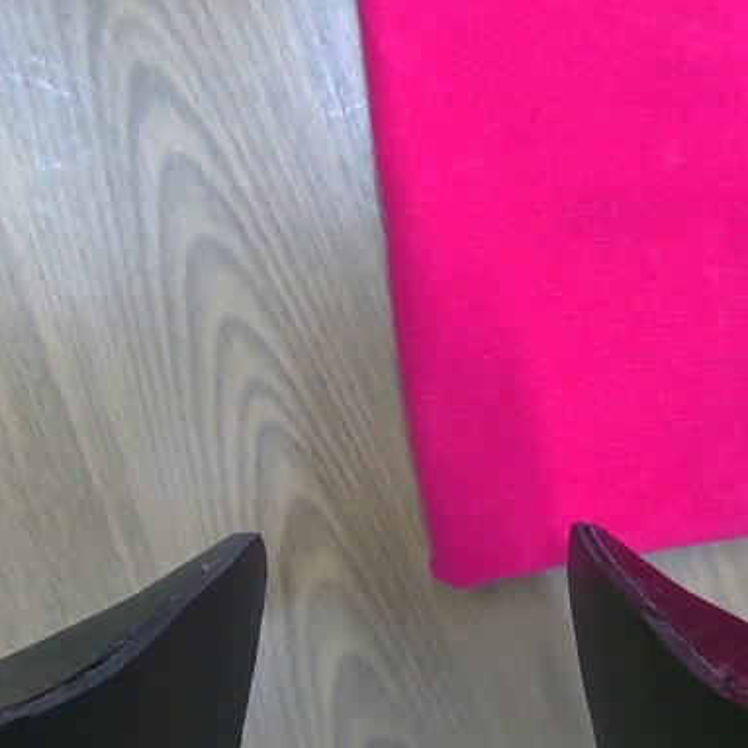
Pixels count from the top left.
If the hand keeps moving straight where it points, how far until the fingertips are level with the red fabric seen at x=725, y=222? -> 75 mm from the fingertips.
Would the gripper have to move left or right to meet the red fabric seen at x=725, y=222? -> Right, as far as I can tell.
